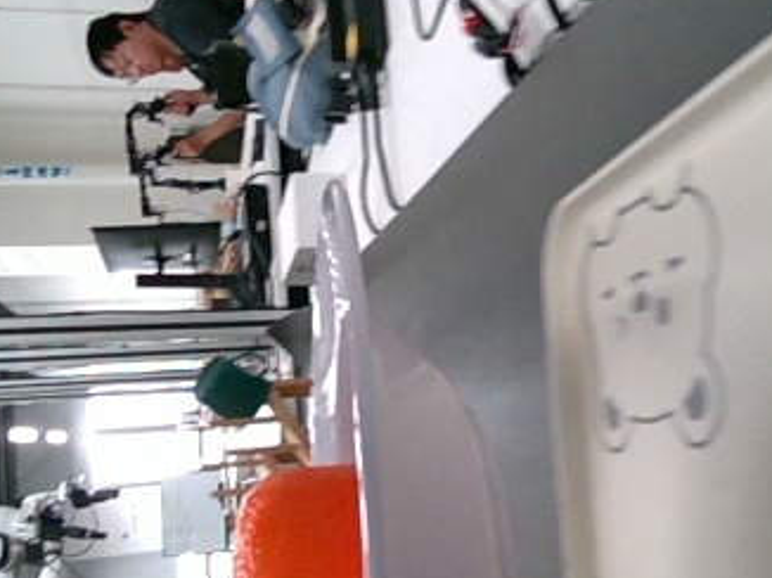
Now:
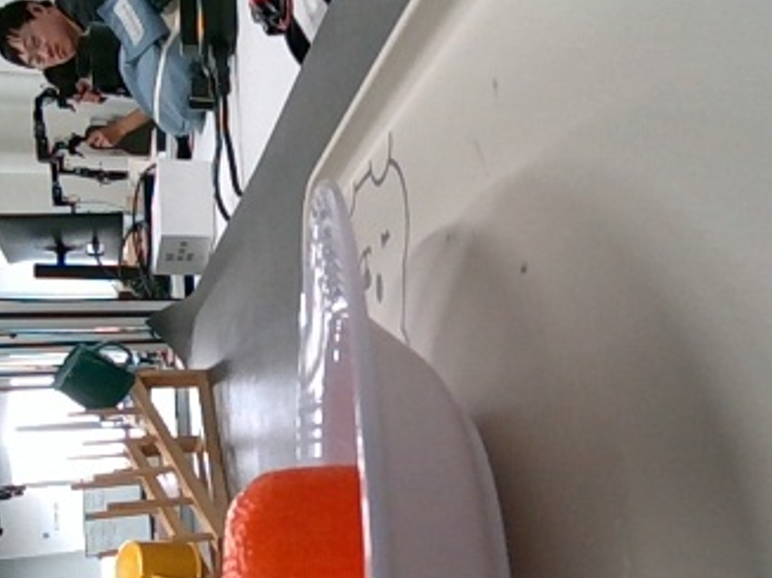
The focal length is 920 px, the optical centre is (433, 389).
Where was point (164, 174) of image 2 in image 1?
[297, 186]
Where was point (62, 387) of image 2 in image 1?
[202, 398]
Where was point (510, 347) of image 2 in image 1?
out of view
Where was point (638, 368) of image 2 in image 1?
out of view
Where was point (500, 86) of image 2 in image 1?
out of view
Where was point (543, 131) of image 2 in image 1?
out of view
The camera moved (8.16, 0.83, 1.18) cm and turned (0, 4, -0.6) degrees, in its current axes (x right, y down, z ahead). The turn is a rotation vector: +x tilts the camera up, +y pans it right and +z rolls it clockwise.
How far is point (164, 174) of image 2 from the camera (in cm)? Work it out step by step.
In image 1: (297, 186)
Lens distortion: small
Corrected for the turn = (297, 186) rotated by (0, -4, 0.6) degrees = (233, 182)
Shift in x = 233 - 164 = 69 px
Pixels from centre = 233 - 433 = -200 px
Depth = (focal length * move right - pixels from centre * move ahead) / shift = (920 * 8.16 - (-200) * 1.18) / 69 = (7507.2 - (-236)) / 69 = 7743.2 / 69 = 112.2 cm
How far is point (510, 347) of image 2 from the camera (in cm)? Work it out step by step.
In image 1: out of view, so can't triangulate
Depth by eye ≈ 21.7 cm
